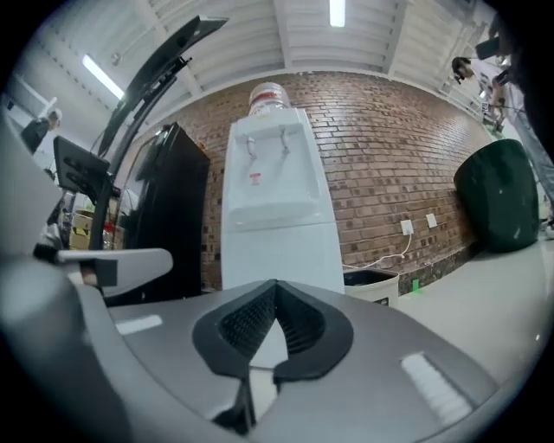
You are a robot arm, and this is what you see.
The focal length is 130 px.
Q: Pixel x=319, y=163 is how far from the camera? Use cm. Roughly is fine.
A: 33 cm
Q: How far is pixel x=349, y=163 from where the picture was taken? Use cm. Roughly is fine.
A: 73 cm
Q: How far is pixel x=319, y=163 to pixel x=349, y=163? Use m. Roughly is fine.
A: 0.56 m
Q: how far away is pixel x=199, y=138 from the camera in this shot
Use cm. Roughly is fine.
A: 102 cm
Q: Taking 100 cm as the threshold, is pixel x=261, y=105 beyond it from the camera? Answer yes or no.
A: no
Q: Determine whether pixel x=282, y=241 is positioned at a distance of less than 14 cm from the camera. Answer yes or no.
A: no
